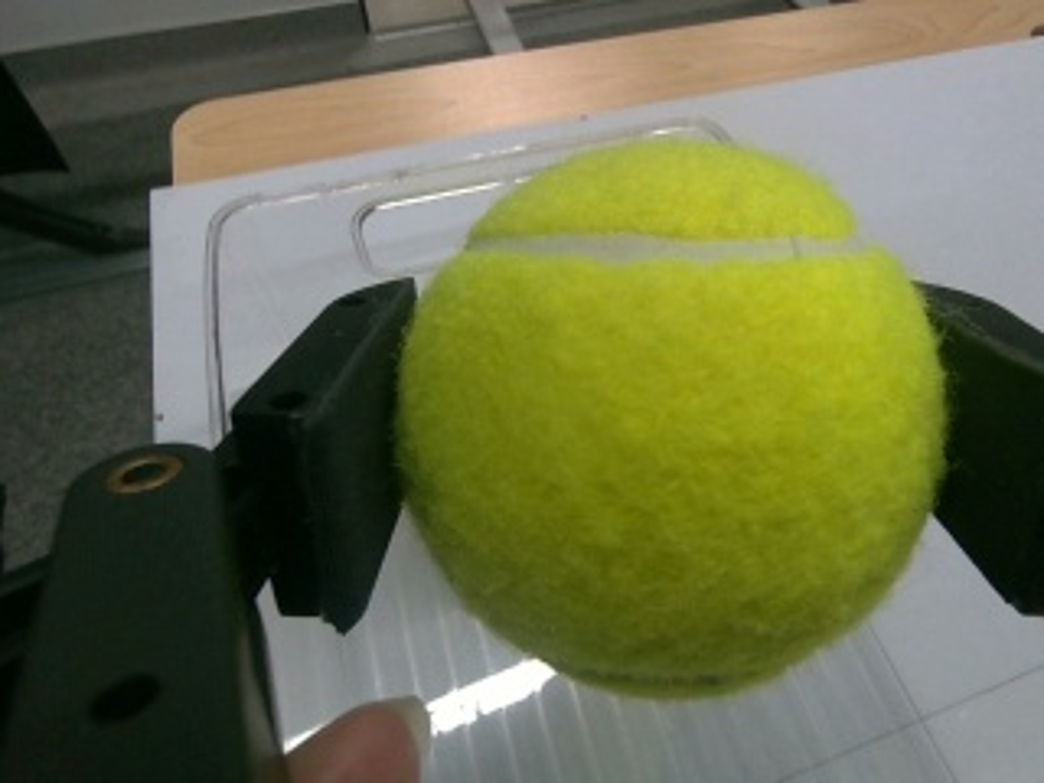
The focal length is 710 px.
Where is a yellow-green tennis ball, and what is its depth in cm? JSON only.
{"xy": [670, 412], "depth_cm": 7.3}
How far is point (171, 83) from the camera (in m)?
1.492
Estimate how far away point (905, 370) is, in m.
0.081
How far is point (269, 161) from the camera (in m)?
0.364
